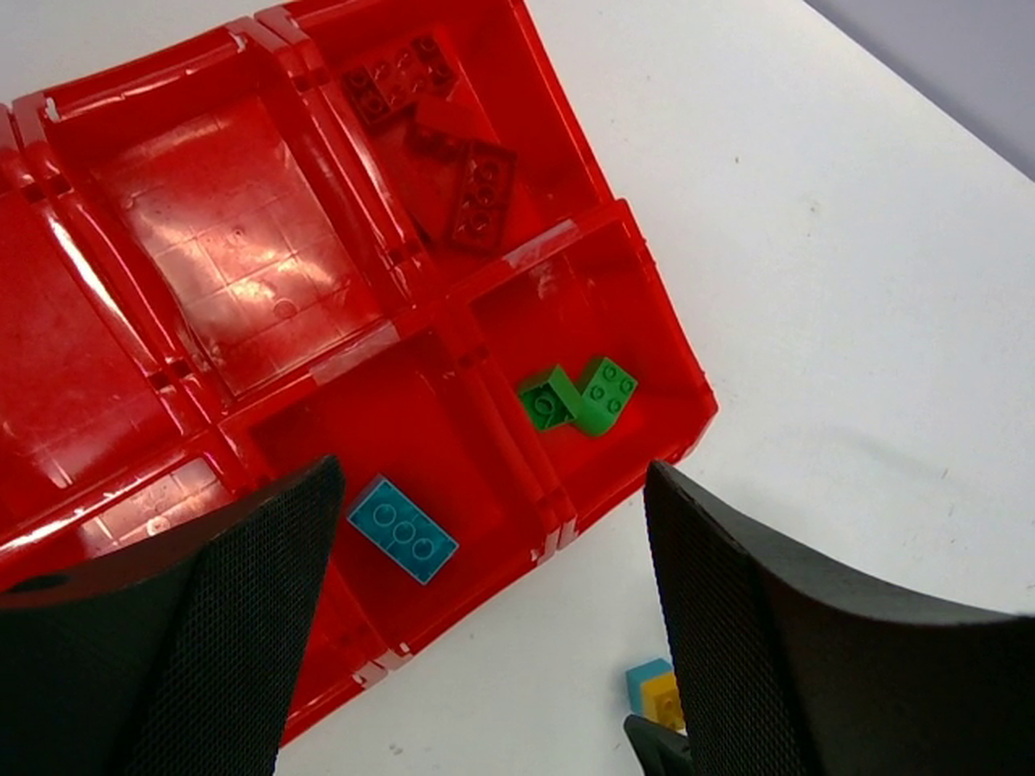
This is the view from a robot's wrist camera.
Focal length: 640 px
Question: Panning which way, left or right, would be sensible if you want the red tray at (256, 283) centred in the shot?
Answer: Left.

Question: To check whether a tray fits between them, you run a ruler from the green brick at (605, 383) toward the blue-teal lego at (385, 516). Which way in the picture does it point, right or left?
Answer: Left.

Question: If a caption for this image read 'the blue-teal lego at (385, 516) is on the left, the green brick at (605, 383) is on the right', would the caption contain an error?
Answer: No.

